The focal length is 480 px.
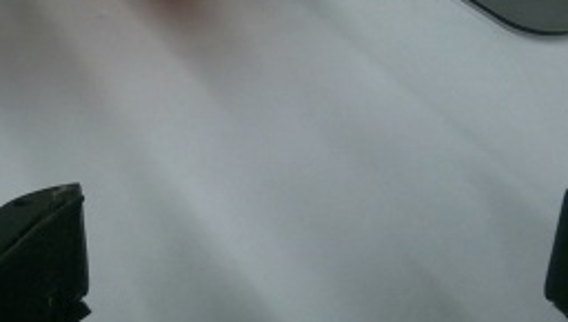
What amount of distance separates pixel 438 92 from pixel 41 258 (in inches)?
4.82

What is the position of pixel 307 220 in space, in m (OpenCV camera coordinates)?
(0.006, 0.016, 0.132)

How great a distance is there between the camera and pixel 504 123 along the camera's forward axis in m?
0.144

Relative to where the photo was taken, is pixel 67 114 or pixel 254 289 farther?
pixel 67 114

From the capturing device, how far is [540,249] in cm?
12.4

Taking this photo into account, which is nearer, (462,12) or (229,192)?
(229,192)

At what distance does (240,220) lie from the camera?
133 millimetres

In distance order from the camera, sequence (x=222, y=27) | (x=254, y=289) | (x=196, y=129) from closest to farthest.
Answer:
(x=254, y=289)
(x=196, y=129)
(x=222, y=27)

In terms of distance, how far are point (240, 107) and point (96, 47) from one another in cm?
6.1

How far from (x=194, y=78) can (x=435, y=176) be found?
8.2cm

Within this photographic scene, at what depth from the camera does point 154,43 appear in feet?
0.555

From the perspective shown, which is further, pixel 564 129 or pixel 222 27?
pixel 222 27

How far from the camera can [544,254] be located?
0.124 m

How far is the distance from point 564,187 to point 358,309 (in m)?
0.066

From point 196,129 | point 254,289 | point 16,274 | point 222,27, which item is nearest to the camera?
point 16,274

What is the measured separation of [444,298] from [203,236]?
0.211 feet

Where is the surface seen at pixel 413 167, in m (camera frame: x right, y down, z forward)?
(0.037, 0.002, 0.138)

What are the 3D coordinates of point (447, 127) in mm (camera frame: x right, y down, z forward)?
(48, -10, 144)

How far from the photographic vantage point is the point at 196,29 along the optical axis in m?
0.171

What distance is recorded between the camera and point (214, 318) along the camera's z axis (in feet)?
0.395

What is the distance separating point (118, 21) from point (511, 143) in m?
0.139

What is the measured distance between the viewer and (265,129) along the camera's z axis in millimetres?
148

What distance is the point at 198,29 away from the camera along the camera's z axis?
0.171 m
